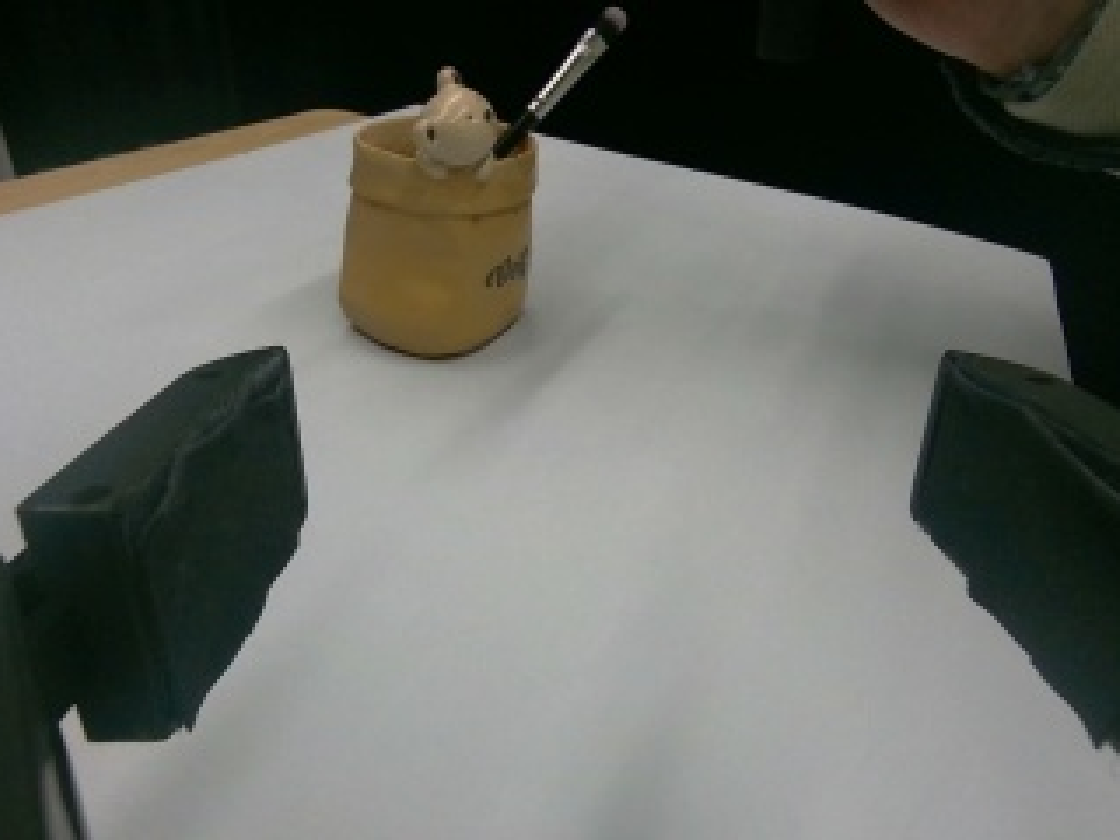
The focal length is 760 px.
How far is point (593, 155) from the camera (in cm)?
59.8
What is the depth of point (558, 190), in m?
0.515
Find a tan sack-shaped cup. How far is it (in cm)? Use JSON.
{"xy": [435, 264], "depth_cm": 29.0}
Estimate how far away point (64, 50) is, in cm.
194.2
